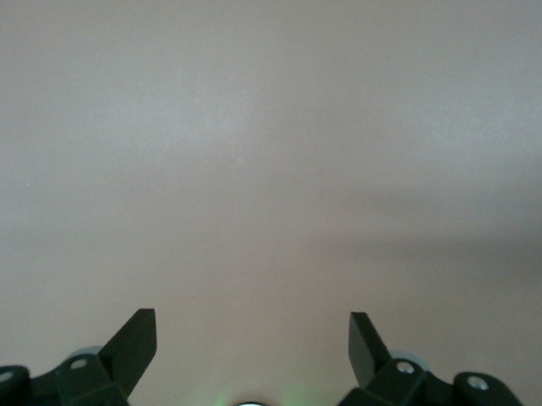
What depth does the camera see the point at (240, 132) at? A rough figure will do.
around 62 cm
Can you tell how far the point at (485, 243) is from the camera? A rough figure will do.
around 63 cm
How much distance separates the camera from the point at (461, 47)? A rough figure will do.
around 58 cm
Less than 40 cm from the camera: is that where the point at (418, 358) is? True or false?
false
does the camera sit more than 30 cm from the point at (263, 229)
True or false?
true
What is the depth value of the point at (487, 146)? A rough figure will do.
around 60 cm
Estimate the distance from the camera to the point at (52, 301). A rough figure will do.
around 69 cm
